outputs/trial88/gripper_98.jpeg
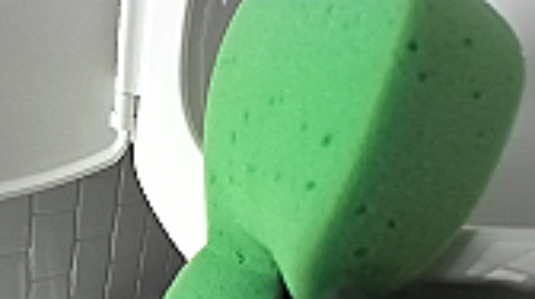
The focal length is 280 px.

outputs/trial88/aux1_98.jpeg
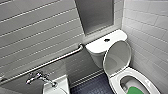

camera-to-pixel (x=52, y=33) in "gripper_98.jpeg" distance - 26.2 cm.
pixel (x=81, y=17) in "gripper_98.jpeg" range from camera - 26.9 cm.
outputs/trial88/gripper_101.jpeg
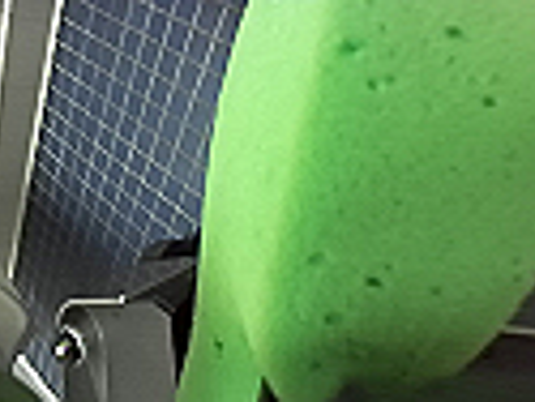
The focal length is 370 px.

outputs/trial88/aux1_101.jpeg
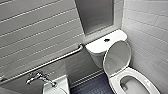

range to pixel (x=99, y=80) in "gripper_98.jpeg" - 28.5 cm.
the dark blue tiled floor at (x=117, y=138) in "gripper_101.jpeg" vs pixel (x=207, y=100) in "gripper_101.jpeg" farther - The dark blue tiled floor at (x=117, y=138) in "gripper_101.jpeg".
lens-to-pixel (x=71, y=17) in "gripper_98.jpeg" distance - 26.5 cm.
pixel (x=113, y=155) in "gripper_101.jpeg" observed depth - 77.6 cm.
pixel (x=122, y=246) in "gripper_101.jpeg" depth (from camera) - 81.8 cm.
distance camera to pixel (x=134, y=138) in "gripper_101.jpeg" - 73.5 cm.
